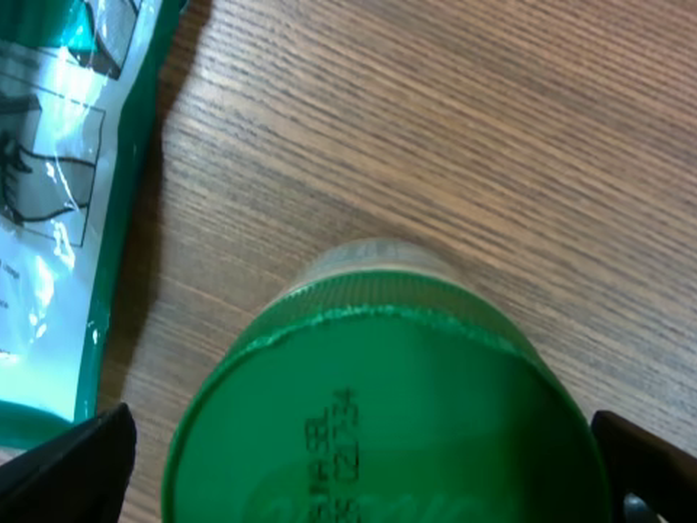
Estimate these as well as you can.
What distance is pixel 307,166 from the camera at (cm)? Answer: 14
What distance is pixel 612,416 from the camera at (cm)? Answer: 9
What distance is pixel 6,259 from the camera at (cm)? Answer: 14
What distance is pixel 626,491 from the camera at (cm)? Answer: 8
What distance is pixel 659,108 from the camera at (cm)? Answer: 13
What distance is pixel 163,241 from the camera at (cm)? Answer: 15
